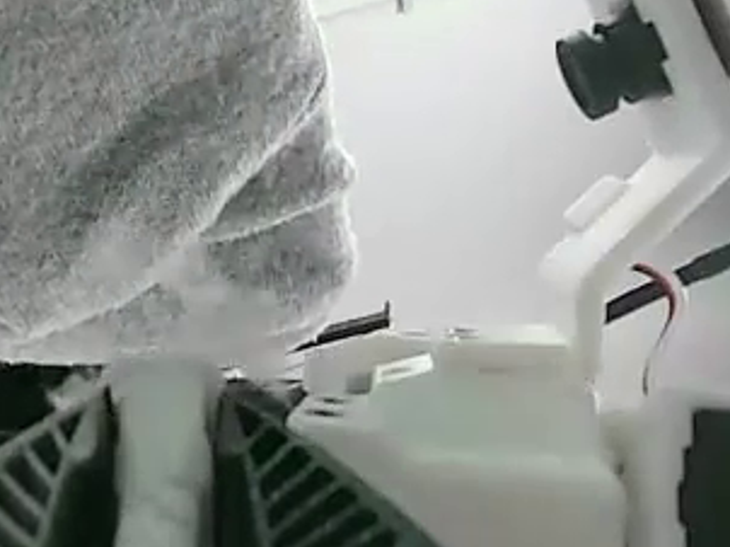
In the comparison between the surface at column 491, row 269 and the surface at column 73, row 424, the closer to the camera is the surface at column 73, row 424.
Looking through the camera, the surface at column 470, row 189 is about 292 cm away.
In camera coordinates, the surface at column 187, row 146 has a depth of 40 cm.
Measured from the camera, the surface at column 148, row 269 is 43 cm away.
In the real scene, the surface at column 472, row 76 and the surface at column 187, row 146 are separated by 233 cm, point to point.
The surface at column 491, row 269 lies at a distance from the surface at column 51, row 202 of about 280 cm.
